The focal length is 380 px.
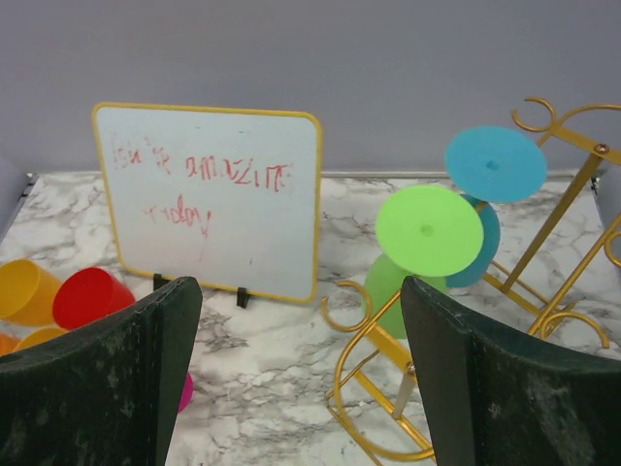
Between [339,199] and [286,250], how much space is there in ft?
0.628

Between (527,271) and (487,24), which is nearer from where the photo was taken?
(487,24)

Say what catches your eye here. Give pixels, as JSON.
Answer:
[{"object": "wine glass rack", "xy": [387, 348]}]

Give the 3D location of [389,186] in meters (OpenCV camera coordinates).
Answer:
(0.141, -0.091, 0.708)

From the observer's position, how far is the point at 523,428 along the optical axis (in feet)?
0.204

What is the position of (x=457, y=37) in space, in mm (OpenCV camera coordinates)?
(184, -253, 480)

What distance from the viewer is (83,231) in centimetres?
74.1

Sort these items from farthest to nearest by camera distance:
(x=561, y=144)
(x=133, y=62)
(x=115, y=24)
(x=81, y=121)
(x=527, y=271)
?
1. (x=81, y=121)
2. (x=561, y=144)
3. (x=527, y=271)
4. (x=133, y=62)
5. (x=115, y=24)

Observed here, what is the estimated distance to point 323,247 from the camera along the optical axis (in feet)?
2.169

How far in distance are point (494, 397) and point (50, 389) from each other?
0.262ft

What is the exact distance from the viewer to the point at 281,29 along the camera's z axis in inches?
19.21

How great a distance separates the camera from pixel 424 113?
598 mm

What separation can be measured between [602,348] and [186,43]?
2.355 ft

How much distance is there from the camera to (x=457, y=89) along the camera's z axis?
0.553 m

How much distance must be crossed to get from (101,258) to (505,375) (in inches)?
30.25

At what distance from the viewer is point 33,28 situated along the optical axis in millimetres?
526

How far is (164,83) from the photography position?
1.938 ft

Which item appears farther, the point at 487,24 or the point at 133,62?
the point at 133,62
